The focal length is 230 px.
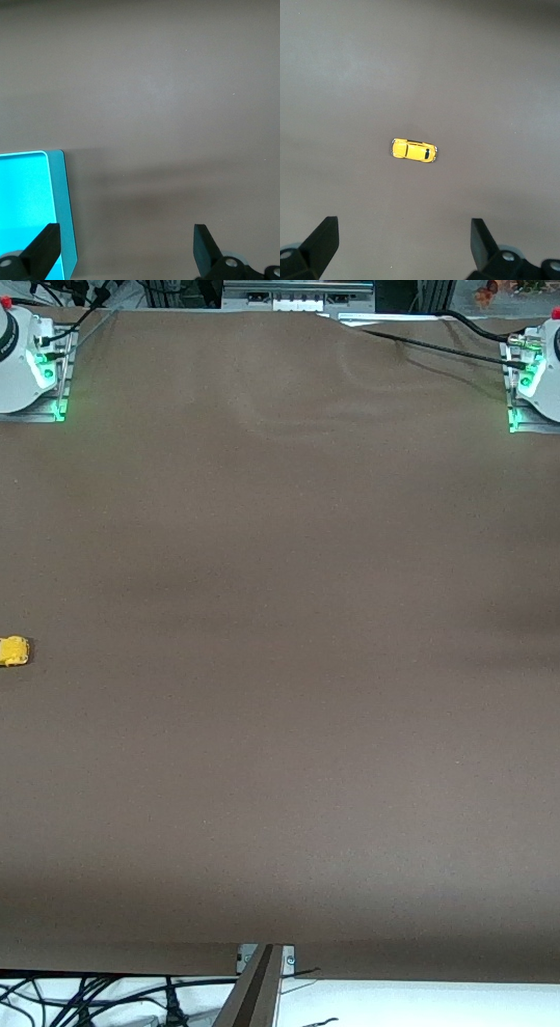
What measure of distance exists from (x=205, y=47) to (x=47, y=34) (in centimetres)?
37.5

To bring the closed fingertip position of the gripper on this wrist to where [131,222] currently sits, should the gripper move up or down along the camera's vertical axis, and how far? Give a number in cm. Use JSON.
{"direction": "down", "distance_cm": 14.3}

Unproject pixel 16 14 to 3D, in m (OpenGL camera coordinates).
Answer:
(-0.298, 0.302, -0.545)

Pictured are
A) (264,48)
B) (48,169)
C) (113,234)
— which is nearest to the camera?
(48,169)

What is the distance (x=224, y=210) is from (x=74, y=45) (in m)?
0.540

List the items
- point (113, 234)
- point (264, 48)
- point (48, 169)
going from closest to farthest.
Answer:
point (48, 169) → point (264, 48) → point (113, 234)

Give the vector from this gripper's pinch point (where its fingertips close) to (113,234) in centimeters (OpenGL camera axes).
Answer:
(-6.1, -17.9, -41.2)

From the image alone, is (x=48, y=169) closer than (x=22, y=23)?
Yes

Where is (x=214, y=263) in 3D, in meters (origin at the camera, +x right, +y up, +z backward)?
(0.037, -0.061, -0.110)

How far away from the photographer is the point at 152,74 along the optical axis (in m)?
0.536

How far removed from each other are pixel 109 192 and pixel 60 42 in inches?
15.11

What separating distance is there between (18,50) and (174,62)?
0.380 m

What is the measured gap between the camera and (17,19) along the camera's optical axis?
0.546 m

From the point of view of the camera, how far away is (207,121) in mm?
537

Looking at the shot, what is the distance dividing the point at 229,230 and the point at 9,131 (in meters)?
0.605

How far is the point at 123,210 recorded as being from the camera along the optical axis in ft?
1.862

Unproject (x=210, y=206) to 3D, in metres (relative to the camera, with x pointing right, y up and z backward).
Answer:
(0.173, -0.165, -0.553)

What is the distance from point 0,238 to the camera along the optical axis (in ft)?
1.927

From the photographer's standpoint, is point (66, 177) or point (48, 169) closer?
point (48, 169)

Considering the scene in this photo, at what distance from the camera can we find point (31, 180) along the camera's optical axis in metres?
0.570

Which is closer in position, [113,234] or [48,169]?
[48,169]

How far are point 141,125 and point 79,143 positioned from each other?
0.159 metres

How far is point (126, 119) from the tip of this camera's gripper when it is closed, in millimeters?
402

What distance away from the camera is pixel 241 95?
1.728ft

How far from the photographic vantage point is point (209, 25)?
518mm

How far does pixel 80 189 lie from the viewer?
57.0cm

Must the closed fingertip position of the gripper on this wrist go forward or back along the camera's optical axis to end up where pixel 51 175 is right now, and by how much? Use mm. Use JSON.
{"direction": "forward", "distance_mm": 303}
